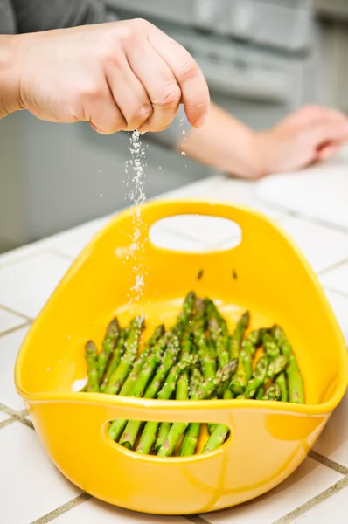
The bundle of asparagus lies at roughly 0.872 m from the camera.
In this image, the depth of the green asparagus spear at <178, 392> is roughly 0.846 m.
Point <121, 222> lies at roughly 0.944 m from the camera.
